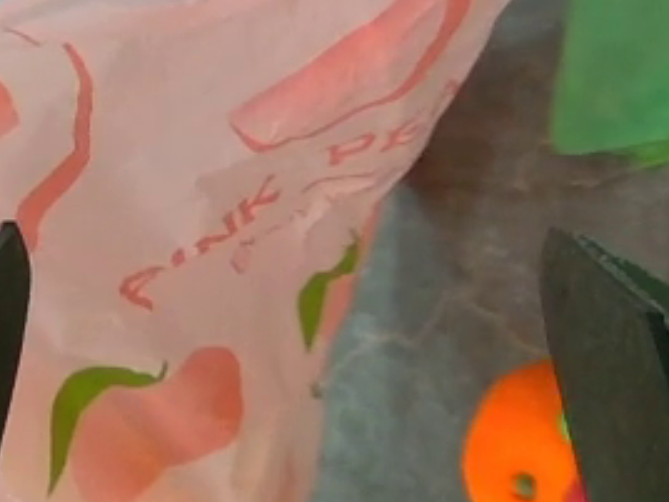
Looking through the camera, the spot at pixel [465, 168] is about 50 cm away.
The camera sees the spot at pixel [500, 248] at a depth of 47 cm.
Going straight from the spot at pixel [465, 168] to the spot at pixel [592, 83] covers 11 cm.
The spot at pixel [313, 121] appears at a camera distance of 27 cm.
The spot at pixel [313, 121] lies at a distance from the spot at pixel [370, 368] of about 30 cm.
